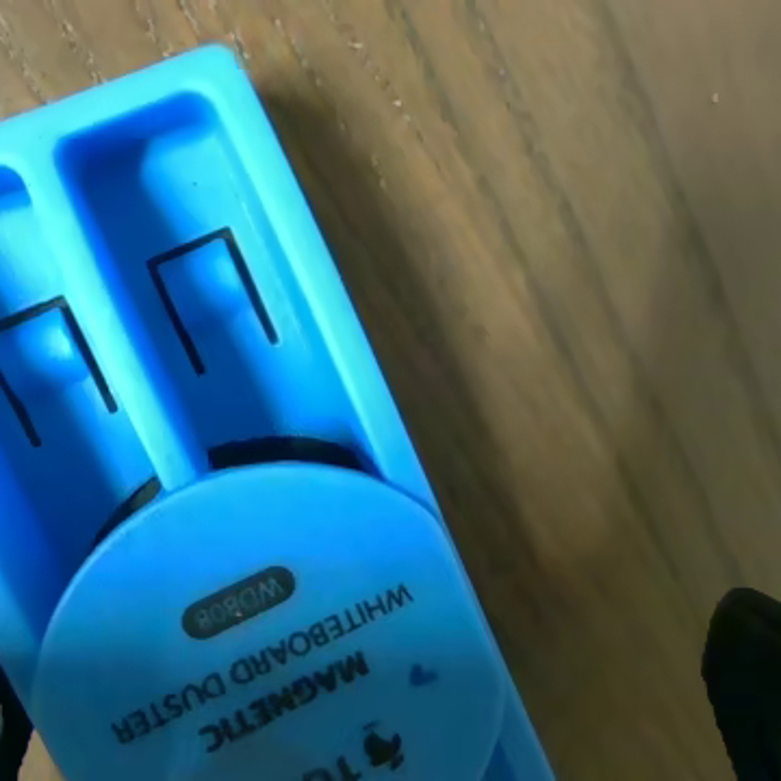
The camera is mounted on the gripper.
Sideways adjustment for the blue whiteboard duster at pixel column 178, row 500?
left by 2.0 centimeters
